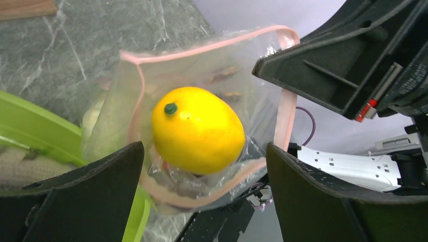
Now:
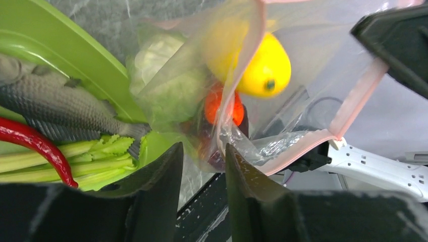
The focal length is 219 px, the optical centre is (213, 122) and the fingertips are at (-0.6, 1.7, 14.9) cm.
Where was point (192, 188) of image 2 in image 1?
[176, 226]
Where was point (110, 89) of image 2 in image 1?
[74, 150]
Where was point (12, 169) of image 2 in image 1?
out of view
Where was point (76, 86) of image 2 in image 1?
[37, 157]
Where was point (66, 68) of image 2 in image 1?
[25, 141]
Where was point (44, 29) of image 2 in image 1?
out of view
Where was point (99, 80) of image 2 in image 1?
[60, 144]
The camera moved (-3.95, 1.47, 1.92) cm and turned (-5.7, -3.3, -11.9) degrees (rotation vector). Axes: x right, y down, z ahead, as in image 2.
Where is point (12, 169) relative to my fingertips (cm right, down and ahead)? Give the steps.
In image 1: out of view, so can't triangulate
Depth ≈ 22.3 cm
Right of the camera ≈ -20.8 cm
Down from the camera ≈ 4.9 cm
From the fingertips = (right, down, depth) − fingertips = (-20.8, 4.9, 22.3) − (-0.6, 1.7, 14.9) = (-20.2, 3.2, 7.4) cm
Between the fingers? no
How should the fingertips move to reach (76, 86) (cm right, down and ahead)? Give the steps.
In image 1: (37, 157)
Lens distortion: small, but there's too little parallax to triangulate reliably
Depth ≈ 25.8 cm
Right of the camera ≈ -16.3 cm
Down from the camera ≈ -4.3 cm
From the fingertips = (right, down, depth) − fingertips = (-16.3, -4.3, 25.8) − (-0.6, 1.7, 14.9) = (-15.7, -6.0, 10.9) cm
Between the fingers? no
